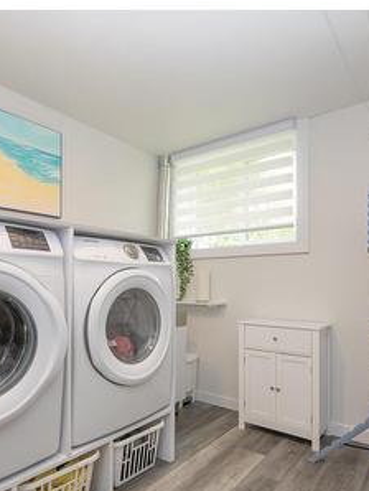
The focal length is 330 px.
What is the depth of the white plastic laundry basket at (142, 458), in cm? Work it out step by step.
Opposite edges: (163, 420), (114, 487)
Actual span ≈ 40.7 cm
Span in the image = √((163 − 114)² + (487 − 420)²) = 83 px
Distance from the camera = focal length × actual span ÷ span in the image = 330 × 40.7 ÷ 83 = 161.8 cm
